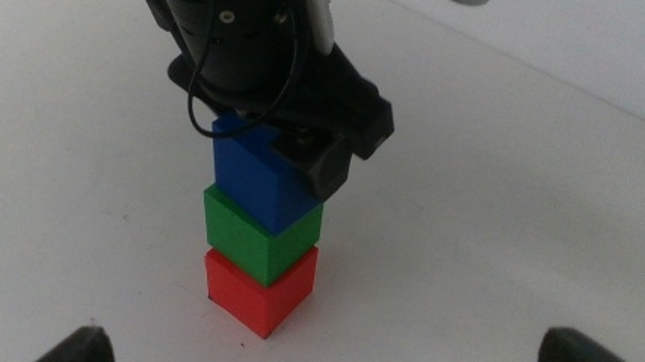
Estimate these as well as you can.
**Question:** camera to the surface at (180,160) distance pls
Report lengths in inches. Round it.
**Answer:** 21in

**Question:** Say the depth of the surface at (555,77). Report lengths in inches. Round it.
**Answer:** 25in

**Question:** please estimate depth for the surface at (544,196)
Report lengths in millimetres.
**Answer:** 536mm

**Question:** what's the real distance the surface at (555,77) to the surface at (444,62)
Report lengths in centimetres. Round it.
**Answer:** 10cm

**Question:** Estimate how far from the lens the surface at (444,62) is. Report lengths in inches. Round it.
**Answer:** 25in

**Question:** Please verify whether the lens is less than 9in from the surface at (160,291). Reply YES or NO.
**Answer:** NO

